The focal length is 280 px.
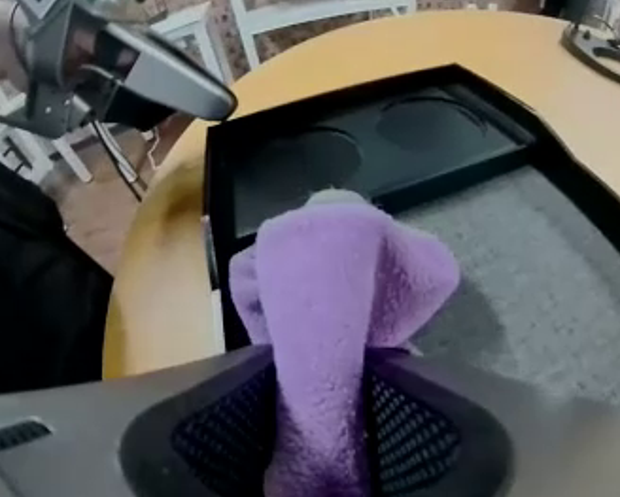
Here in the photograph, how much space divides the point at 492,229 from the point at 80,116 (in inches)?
11.02

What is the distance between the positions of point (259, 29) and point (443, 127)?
152.1 centimetres

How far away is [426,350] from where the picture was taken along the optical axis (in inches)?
4.80

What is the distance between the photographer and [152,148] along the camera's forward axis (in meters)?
1.750

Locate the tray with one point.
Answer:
[602, 276]

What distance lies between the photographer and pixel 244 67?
188.8 centimetres

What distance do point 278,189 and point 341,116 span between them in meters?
0.084

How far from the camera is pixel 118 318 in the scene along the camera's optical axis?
0.177m

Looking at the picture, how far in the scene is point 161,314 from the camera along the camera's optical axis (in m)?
0.171

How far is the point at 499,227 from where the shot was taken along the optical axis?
0.467ft

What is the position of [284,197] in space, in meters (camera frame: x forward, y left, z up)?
(0.178, 0.016, 0.032)

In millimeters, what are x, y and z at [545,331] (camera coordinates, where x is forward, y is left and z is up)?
(109, -107, -42)

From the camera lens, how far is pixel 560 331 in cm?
10.7

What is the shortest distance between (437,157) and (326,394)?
0.504 feet

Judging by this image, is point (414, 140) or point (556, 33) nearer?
point (414, 140)

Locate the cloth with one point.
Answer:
(337, 316)

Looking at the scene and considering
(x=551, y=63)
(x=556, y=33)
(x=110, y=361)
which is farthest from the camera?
(x=556, y=33)

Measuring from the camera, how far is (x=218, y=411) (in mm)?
75

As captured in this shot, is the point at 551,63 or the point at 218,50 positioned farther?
the point at 218,50
